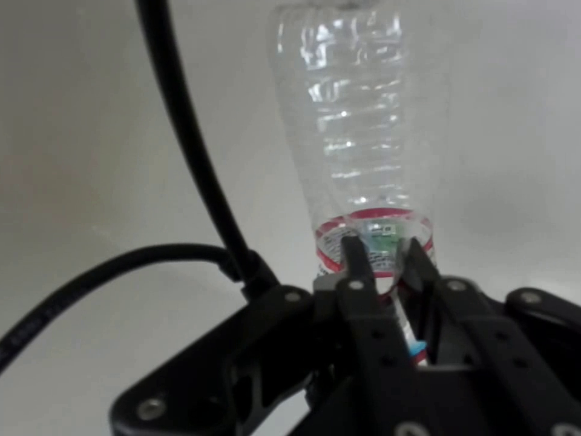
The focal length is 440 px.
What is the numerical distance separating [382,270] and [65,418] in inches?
9.50

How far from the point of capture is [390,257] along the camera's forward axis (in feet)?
0.528

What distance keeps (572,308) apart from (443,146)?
0.477 feet

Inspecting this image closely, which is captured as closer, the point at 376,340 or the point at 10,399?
the point at 376,340

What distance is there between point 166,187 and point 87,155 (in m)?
0.060

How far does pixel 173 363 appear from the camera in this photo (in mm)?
95

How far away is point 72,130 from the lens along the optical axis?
0.996ft

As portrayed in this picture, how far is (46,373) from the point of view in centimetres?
29.7

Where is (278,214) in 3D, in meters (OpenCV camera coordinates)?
(-0.008, -0.002, 0.305)

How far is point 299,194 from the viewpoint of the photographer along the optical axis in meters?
0.291

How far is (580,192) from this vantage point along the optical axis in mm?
243

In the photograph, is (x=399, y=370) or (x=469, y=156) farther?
(x=469, y=156)

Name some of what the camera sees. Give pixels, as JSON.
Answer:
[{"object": "empty clear bottle", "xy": [357, 121]}]

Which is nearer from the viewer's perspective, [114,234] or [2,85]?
[2,85]

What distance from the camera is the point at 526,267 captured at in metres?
0.280

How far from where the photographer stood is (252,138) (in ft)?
0.901

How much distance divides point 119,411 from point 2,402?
26.4cm

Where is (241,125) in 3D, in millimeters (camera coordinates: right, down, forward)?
(-30, -57, 271)
